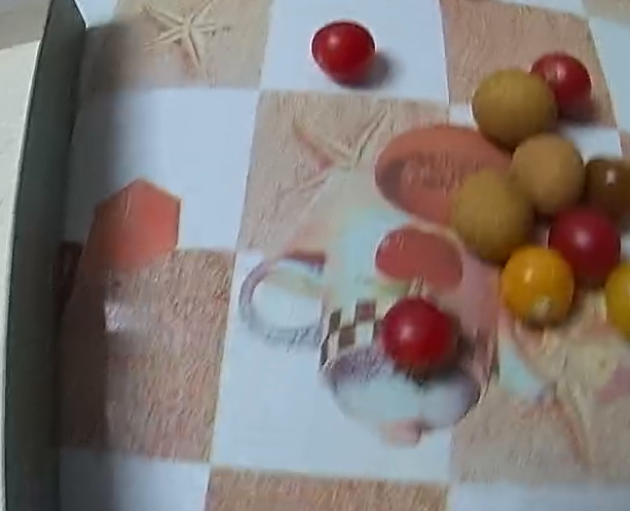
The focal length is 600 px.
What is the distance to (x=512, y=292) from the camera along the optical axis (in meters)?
0.161

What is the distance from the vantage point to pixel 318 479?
6.00 inches

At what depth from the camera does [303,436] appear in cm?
15.7

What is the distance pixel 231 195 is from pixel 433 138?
7.0 cm

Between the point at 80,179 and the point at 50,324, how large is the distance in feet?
0.181

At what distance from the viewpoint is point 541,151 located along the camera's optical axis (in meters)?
0.173

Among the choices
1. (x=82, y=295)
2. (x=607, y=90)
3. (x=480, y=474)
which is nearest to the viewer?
(x=480, y=474)

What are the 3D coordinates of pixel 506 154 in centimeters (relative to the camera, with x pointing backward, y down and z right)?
(-19.6, -3.6, 6.5)

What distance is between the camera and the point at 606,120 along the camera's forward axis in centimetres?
20.4

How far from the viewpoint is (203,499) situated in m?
0.150

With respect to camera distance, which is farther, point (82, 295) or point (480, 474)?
point (82, 295)

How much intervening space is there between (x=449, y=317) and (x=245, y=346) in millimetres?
59

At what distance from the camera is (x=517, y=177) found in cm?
17.6

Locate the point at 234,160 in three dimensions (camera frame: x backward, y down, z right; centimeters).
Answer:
(-19.4, -3.2, -2.6)

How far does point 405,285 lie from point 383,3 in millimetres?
122

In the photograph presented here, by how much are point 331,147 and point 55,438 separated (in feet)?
0.409

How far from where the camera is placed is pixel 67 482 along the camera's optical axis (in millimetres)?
151

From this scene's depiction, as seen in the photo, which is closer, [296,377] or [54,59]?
[296,377]

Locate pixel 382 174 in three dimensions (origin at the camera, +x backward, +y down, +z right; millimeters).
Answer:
(-192, -26, 22)

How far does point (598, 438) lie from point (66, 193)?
0.185 meters

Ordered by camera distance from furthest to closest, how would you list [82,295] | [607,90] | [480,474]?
1. [607,90]
2. [82,295]
3. [480,474]

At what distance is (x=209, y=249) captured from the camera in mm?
181

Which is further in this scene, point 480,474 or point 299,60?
point 299,60
